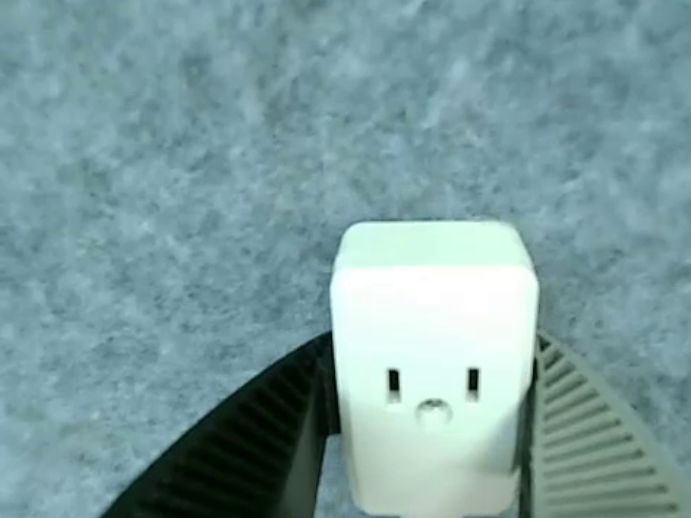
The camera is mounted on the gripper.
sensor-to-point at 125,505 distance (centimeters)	8.5
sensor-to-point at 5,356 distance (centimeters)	12.7
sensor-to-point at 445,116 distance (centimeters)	9.7
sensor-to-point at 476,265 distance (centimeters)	9.5
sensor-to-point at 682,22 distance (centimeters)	8.8
